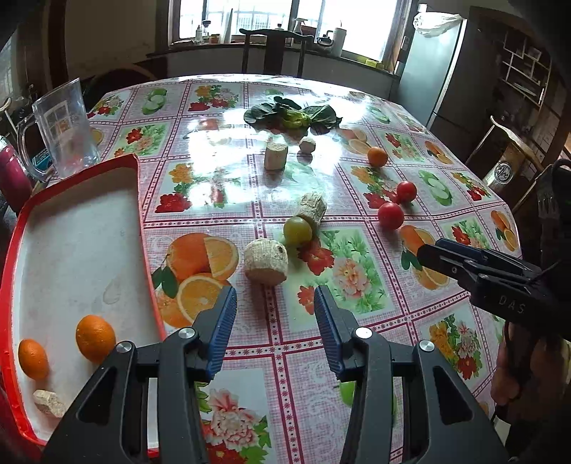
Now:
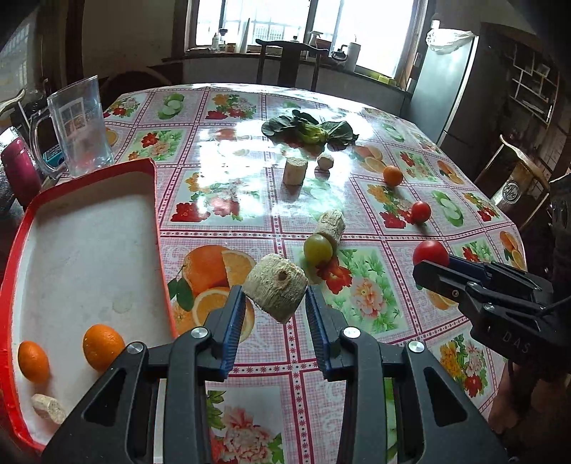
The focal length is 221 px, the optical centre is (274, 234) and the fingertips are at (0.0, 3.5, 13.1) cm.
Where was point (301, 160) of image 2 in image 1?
[281, 145]
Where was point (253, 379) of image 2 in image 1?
[236, 362]
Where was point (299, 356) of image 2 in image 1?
[282, 338]
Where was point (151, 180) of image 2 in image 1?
[135, 175]
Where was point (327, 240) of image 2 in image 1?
[306, 222]
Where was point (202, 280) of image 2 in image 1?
[186, 267]
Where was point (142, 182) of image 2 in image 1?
[127, 177]
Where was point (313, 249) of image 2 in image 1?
[293, 231]
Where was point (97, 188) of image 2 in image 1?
[85, 187]
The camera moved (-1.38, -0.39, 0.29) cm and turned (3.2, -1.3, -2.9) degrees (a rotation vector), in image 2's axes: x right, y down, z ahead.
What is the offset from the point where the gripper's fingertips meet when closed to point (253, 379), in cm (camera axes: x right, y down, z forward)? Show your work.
Same point in image 1: (236, 362)
Lens distortion: too large to triangulate
Depth by eye: about 12.8 cm
Right of the camera: about -1.4 cm
Down from the camera: about 10.1 cm
Offset = (right, down, depth) - fingertips = (-1.4, 10.1, 12.8) - (0.0, 3.5, 13.1) = (-1.4, 6.6, -0.3) cm
Between the fingers? no
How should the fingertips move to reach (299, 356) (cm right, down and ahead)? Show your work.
Same point in image 1: (282, 338)
Lens distortion: too large to triangulate
Depth by eye: about 14.4 cm
Right of the camera: about 1.9 cm
Down from the camera: about 9.0 cm
Offset = (right, down, depth) - fingertips = (1.9, 9.0, 14.4) - (0.0, 3.5, 13.1) = (1.9, 5.5, 1.3) cm
Between the fingers? no
